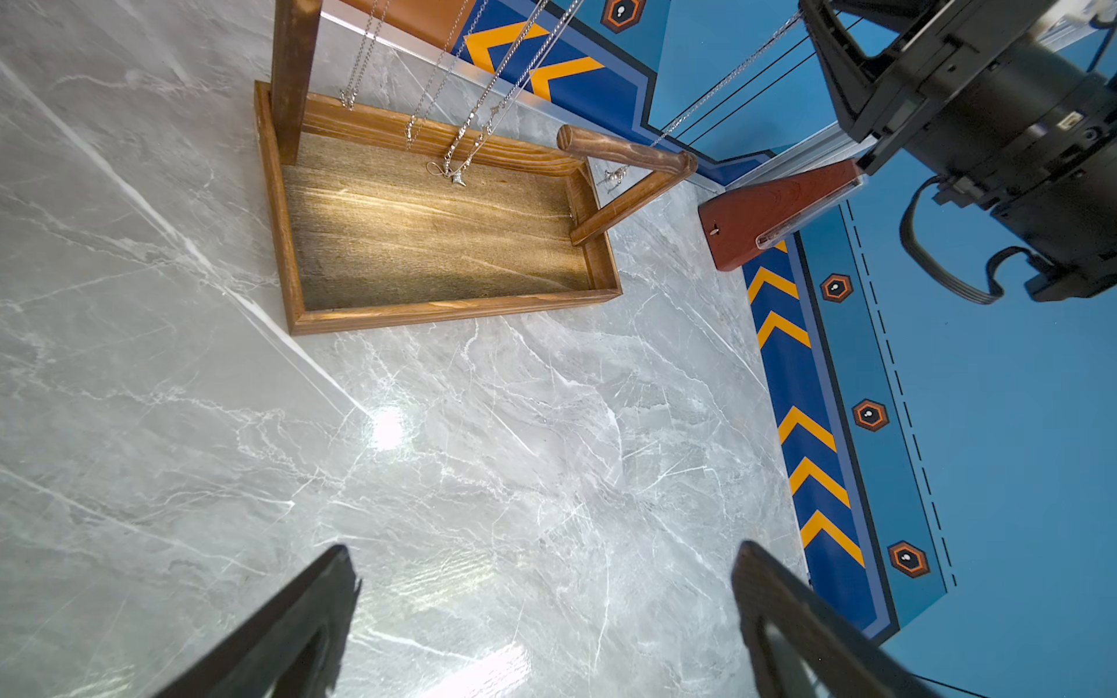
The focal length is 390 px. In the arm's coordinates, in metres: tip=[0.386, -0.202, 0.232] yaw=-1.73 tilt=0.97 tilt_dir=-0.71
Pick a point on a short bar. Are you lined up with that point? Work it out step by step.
Short bar: pixel (622, 155)
Where the gripper would land if it went straight down: (349, 511)
Offset right in the picture ≈ 0.116 m
Offset up in the picture ≈ 0.224 m
Picture right, in the arm's axes = (cos(yaw), sin(yaw)) = (cos(-1.73), sin(-1.73)) = (-0.159, -0.987)
Picture up, in the arm's axes = (-sin(yaw), cos(yaw)) = (0.987, -0.159)
Move = offset right × picture right + offset up × picture up = 0.116 × (-0.159, -0.987) + 0.224 × (0.987, -0.159) = (0.203, -0.150) m
Target = tip + move = (0.386, -0.202) + (0.203, -0.150) = (0.589, -0.352) m
Distance to move = √(0.203² + (-0.150)²) = 0.252 m
Lined up (within 0.02 m)? 0.252 ≥ 0.02, so no
